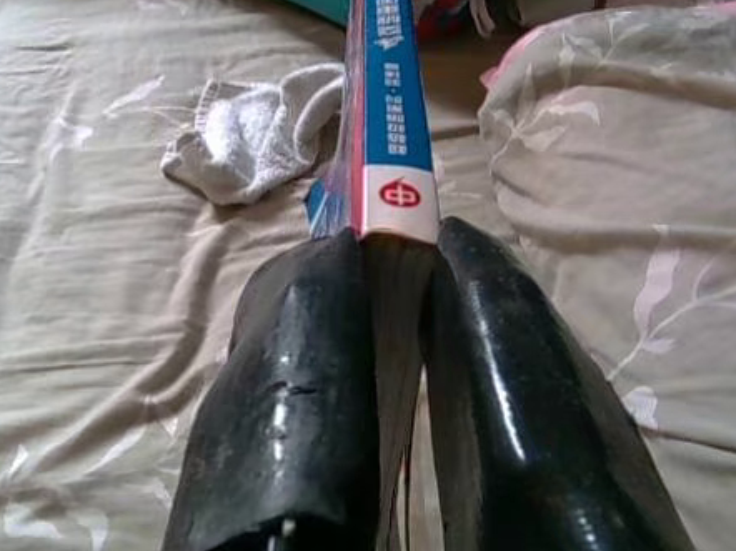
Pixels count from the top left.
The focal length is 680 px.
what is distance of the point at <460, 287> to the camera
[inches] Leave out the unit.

3.0

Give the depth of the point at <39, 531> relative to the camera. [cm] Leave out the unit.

38.5

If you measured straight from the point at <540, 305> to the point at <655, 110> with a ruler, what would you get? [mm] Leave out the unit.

419

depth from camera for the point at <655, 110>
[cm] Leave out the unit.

43.8

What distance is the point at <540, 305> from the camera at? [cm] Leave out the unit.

7.3

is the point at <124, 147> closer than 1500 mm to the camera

yes

